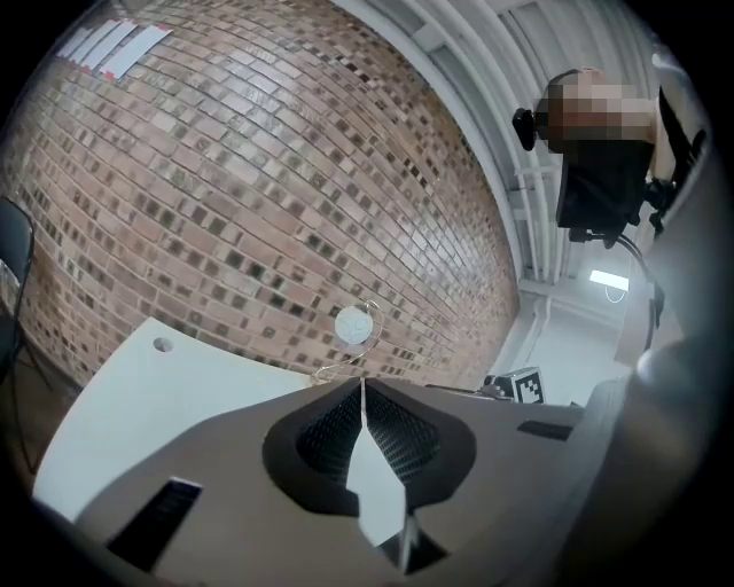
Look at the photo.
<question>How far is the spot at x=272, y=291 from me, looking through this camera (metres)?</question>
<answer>It's 0.554 m away.</answer>
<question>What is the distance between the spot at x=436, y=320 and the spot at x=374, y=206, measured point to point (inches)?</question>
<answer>It's about 31.7 in.</answer>
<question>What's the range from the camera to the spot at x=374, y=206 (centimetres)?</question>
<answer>It's about 65.4 cm away.</answer>
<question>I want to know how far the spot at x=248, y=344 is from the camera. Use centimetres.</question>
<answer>Its depth is about 55.3 cm.</answer>
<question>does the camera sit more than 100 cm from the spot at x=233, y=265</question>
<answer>No.</answer>
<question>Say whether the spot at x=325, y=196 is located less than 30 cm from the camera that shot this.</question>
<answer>No.</answer>
